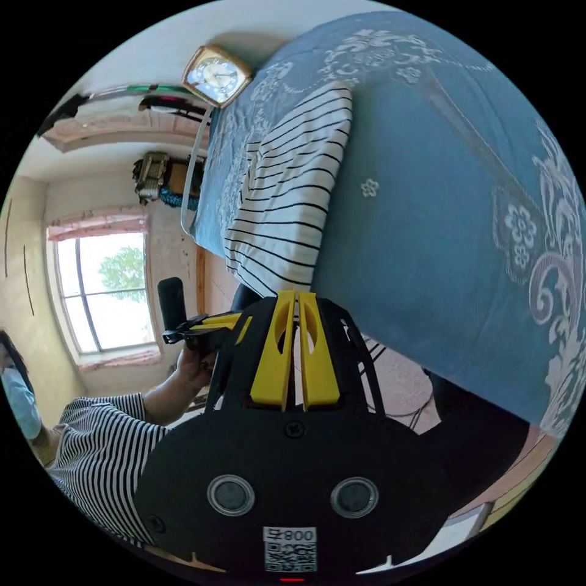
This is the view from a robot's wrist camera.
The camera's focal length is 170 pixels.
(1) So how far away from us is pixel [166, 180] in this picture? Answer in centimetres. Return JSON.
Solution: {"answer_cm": 197.2}
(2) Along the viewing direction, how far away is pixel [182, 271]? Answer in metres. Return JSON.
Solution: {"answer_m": 3.669}
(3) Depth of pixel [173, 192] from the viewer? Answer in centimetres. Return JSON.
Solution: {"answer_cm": 219.0}
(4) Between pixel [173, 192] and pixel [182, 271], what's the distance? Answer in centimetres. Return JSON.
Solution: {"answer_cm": 200.6}
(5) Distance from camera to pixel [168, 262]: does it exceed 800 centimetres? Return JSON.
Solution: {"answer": false}
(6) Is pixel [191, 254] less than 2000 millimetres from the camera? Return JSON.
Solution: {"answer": false}
